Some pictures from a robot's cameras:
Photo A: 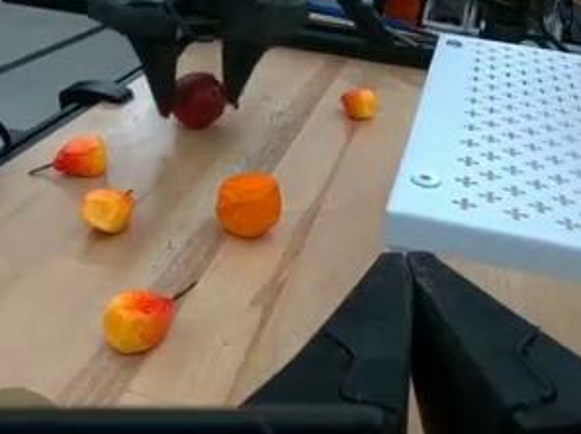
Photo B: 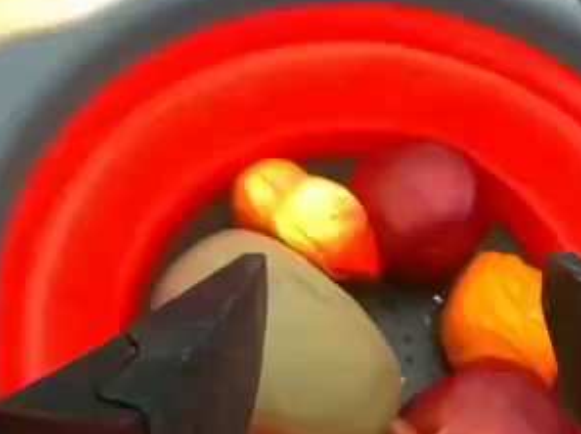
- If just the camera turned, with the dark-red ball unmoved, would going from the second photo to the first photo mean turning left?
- no
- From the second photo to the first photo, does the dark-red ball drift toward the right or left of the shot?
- left
